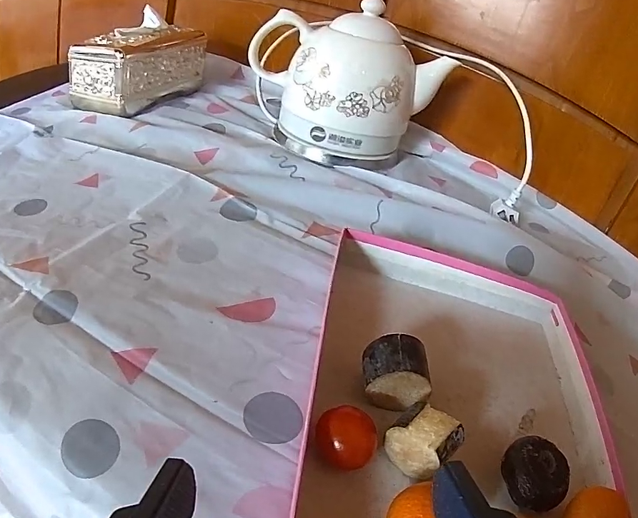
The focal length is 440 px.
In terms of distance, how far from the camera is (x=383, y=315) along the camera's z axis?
286 mm

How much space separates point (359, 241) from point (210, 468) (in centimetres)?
18.8

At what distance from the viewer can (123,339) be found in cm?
22.5

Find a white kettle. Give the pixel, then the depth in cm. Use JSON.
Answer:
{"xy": [351, 95], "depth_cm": 43.1}

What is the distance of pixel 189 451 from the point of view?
0.182 metres

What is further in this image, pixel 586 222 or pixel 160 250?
pixel 586 222

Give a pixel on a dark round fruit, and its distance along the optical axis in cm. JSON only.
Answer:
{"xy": [533, 471], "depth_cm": 18.4}

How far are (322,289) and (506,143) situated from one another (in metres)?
0.377

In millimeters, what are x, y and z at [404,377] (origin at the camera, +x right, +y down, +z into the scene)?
(43, 58, 208)

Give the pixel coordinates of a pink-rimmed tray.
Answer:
(334, 320)

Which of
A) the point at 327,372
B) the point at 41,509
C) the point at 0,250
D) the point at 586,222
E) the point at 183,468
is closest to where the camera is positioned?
the point at 183,468

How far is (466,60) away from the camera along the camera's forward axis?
50.5 cm

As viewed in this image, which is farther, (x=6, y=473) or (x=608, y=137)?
(x=608, y=137)

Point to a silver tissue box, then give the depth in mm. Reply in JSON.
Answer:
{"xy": [134, 67], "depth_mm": 471}

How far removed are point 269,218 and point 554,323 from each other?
9.53 inches

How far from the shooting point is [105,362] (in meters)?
0.210

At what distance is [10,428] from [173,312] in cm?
11.8

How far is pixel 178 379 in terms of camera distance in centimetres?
21.3

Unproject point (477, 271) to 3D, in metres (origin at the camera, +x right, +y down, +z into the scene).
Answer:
(0.119, 0.006, 0.316)

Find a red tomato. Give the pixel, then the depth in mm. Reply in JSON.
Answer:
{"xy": [345, 436], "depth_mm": 183}

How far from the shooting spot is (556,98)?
47.1 centimetres

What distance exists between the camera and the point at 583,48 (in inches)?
16.65
